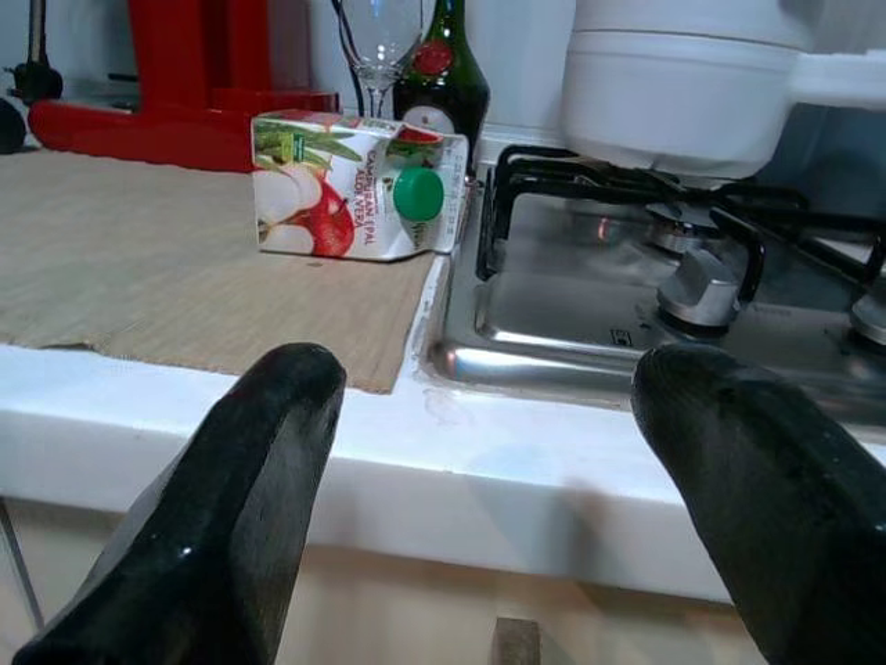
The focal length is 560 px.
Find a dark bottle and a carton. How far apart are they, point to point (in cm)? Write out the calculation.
Dark bottle: at (443, 78), depth: about 54.1 cm
Carton: at (345, 186), depth: about 28.3 cm
Offset in the image plane: about 17.7 cm
Depth offset = 54.1 - 28.3 = 25.8 cm
Straight-line distance = sqrt(offset in the image plane^2 + depth offset^2) = sqrt(17.7^2 + 25.8^2) = 31.3 cm
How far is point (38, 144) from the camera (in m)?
0.503
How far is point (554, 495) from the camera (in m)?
0.155
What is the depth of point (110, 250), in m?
0.277
